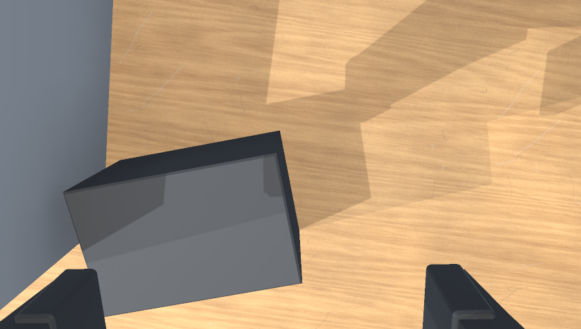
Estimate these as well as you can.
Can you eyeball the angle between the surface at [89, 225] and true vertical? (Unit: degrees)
90 deg.
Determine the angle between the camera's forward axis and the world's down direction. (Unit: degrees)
13 deg.
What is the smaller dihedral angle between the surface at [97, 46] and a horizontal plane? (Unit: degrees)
90 deg.
